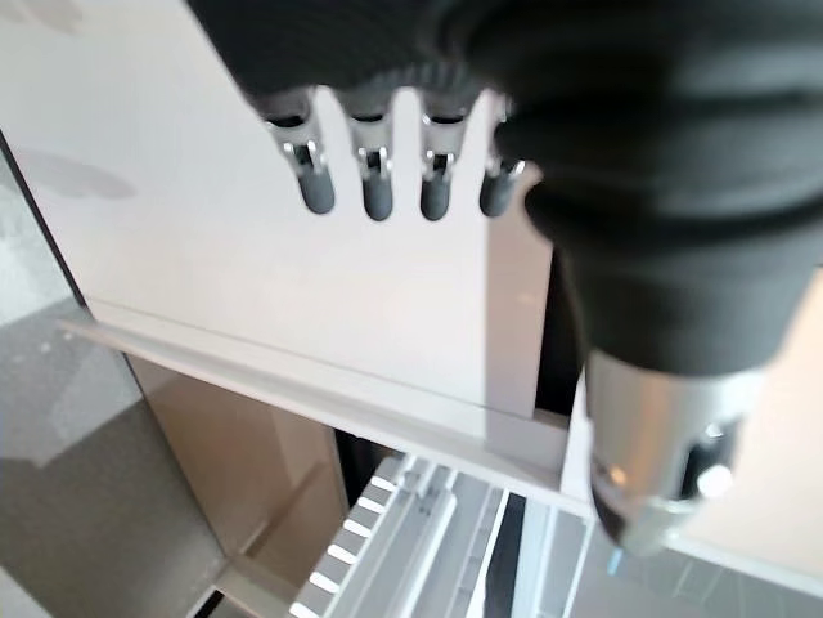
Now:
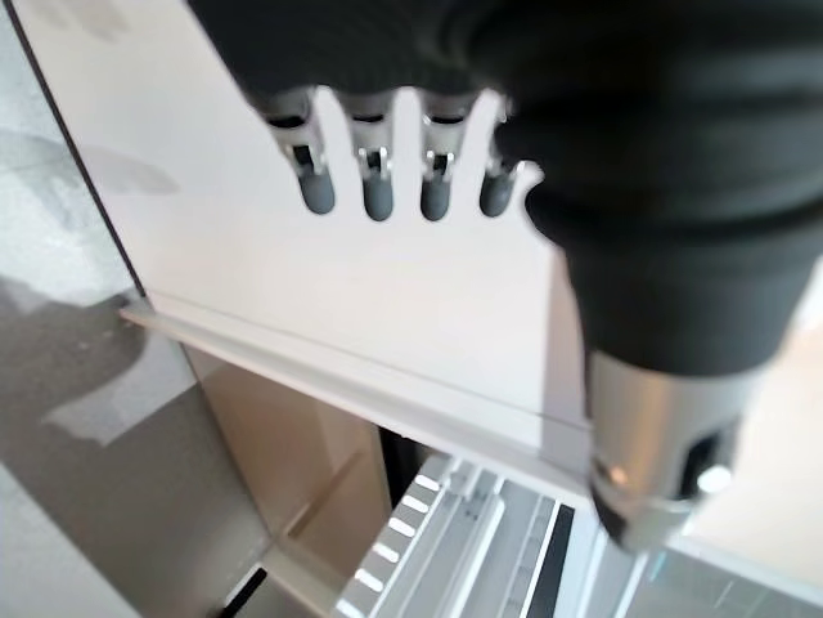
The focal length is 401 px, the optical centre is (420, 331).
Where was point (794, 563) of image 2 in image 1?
[715, 532]
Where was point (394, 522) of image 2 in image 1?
[349, 523]
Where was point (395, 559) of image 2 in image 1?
[349, 559]
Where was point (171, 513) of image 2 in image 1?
[116, 536]
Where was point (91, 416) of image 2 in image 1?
[26, 435]
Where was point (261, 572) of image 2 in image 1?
[217, 594]
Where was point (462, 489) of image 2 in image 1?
[415, 487]
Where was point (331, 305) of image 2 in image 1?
[280, 308]
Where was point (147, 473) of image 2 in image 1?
[88, 494]
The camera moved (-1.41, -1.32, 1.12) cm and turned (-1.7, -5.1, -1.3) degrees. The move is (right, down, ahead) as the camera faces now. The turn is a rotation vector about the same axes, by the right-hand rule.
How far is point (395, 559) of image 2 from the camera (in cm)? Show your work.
Match in image 1: (349, 559)
Lens distortion: small
Corrected for the turn = (349, 559) rotated by (1.7, 5.1, 1.3) degrees = (381, 540)
Disparity in y = 540 − 559 = -19 px
Pixels from centre = 540 − 331 = 209 px
Depth = (focal length × move down − pixels from centre × move ahead) / disparity = (401 × (-1.32) − 209 × 1.12) / (-19) = (-529.32 − 234.08) / (-19) = -763.4 / (-19) = 40.2 cm
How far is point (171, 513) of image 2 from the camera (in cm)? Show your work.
Match in image 1: (116, 536)
Lens distortion: small
Corrected for the turn = (116, 536) rotated by (1.7, 5.1, 1.3) degrees = (168, 504)
Disparity in y = 504 − 513 = -9 px, too small to triangulate
Estimated depth ≈ 86.5 cm
